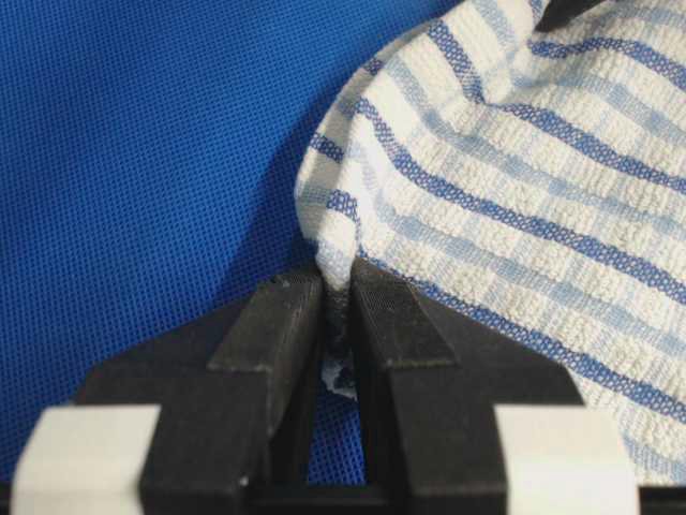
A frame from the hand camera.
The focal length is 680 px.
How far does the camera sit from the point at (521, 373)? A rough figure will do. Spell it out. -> Nine centimetres
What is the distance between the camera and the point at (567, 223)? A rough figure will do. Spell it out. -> Fifteen centimetres
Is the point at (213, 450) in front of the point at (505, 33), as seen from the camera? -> Yes
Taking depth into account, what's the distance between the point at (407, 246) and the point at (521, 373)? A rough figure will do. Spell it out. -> Seven centimetres
